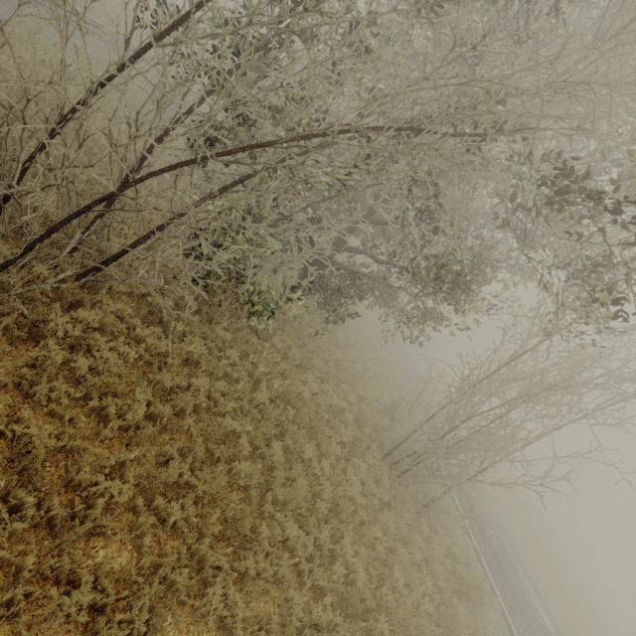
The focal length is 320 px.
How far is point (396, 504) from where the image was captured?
11.0 meters

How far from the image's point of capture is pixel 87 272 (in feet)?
21.7

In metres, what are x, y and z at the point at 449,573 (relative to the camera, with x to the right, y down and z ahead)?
(4.68, 9.10, 11.31)

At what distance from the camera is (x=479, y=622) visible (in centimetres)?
1011

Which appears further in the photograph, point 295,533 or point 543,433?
point 543,433

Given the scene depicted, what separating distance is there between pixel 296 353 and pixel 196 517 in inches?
278

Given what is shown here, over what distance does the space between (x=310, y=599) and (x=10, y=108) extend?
367 inches

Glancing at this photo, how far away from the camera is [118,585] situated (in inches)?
171

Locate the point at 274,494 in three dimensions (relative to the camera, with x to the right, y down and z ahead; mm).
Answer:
(-983, 4011, 7230)

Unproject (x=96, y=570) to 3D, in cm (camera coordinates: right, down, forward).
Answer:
(-286, 327, 411)

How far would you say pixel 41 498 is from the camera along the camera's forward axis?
4.32 meters

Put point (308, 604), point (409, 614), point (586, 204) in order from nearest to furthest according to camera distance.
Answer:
point (586, 204), point (308, 604), point (409, 614)

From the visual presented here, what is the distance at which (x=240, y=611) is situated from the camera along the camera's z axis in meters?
4.94

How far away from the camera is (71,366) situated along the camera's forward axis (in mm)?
5695

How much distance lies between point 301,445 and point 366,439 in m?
5.06

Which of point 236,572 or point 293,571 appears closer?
point 236,572

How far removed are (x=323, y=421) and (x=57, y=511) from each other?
7.25 m

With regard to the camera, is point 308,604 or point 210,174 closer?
point 308,604

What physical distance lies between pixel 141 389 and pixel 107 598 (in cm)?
332

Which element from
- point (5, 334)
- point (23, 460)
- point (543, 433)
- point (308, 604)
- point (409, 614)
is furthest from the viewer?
point (543, 433)

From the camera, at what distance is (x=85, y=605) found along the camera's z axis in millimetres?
3504

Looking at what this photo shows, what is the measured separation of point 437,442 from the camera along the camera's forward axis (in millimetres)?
11891

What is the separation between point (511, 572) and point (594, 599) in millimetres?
20637
